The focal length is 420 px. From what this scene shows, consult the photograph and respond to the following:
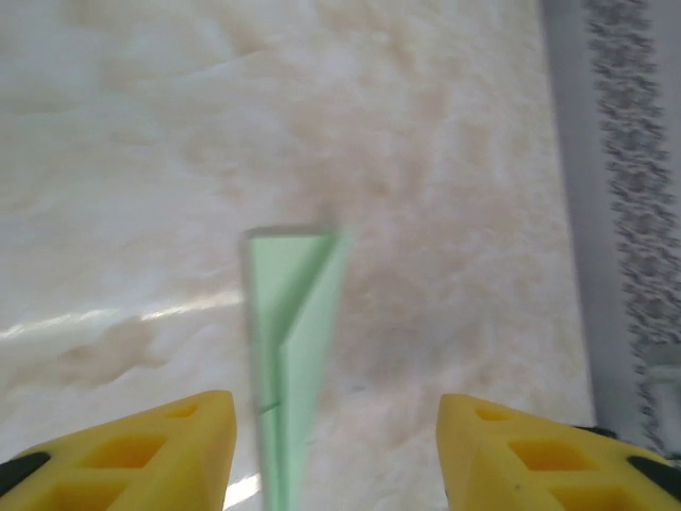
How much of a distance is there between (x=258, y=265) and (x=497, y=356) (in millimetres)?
288

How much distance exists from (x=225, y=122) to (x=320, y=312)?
0.132 metres

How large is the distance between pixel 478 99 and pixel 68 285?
0.412m

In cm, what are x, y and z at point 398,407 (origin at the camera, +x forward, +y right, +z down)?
(32.0, 5.0, 11.3)

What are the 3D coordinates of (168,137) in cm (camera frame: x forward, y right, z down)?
(22.0, -8.7, -6.4)

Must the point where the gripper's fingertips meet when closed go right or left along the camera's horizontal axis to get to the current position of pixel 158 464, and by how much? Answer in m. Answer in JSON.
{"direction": "left", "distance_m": 0.027}

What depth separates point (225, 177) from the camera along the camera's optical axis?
241mm

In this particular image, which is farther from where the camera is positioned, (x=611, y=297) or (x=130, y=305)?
(x=611, y=297)

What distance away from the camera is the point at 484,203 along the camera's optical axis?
1.409ft

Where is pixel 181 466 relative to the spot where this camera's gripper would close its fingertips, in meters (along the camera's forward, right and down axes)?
(-0.031, -0.024, -0.003)

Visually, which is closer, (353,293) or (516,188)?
(353,293)

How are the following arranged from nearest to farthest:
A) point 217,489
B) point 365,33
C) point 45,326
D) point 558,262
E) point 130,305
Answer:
1. point 217,489
2. point 45,326
3. point 130,305
4. point 365,33
5. point 558,262

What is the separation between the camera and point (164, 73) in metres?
0.221

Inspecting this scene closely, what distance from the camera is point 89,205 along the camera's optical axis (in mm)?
193

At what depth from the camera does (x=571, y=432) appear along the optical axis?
2.78 inches

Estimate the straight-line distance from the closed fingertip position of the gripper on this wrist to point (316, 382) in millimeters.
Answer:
184

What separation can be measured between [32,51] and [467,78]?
37.8 cm

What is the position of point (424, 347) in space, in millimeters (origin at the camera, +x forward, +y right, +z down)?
(347, 75, 73)

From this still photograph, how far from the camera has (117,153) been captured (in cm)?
20.3

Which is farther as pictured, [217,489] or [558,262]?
[558,262]

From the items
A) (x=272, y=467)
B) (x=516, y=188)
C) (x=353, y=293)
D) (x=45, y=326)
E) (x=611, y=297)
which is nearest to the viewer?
(x=45, y=326)

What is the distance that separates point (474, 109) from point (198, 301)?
1.148 feet

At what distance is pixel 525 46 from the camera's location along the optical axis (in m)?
0.530

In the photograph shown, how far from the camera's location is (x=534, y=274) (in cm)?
49.3

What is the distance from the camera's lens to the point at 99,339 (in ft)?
0.628

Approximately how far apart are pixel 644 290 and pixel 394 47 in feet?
1.635

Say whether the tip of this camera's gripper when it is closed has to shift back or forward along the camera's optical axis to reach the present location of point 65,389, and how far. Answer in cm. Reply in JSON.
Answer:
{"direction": "forward", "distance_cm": 8.7}
